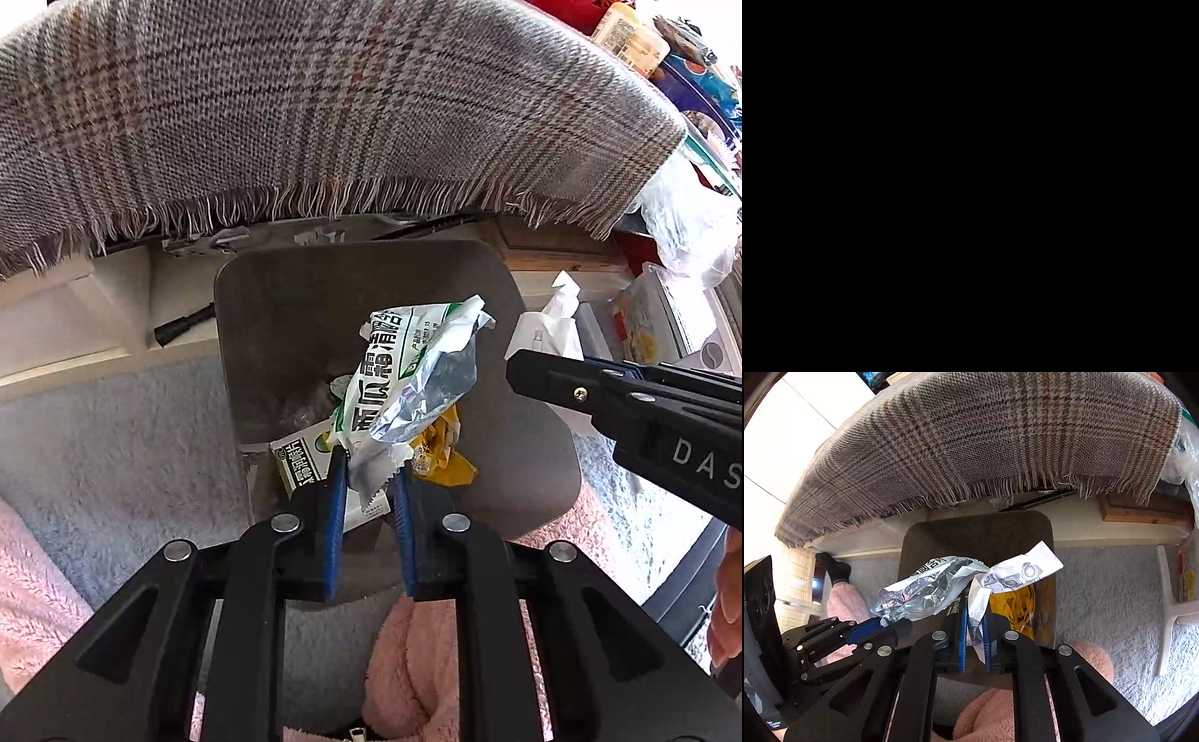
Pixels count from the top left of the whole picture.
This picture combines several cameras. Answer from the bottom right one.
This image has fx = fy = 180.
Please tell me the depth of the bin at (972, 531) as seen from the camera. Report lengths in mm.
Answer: 202mm
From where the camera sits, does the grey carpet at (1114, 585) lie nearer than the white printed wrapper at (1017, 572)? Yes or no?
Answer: no
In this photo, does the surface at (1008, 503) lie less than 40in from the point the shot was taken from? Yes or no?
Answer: yes
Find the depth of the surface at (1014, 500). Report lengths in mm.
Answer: 369mm
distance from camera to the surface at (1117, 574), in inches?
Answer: 12.0in
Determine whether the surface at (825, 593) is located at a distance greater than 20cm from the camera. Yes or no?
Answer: yes
